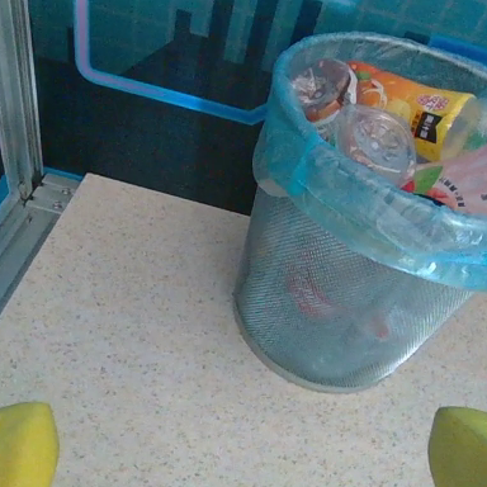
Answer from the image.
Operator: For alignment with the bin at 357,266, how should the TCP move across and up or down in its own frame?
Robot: 86 millimetres right / 107 millimetres down
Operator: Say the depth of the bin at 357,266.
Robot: 371 millimetres
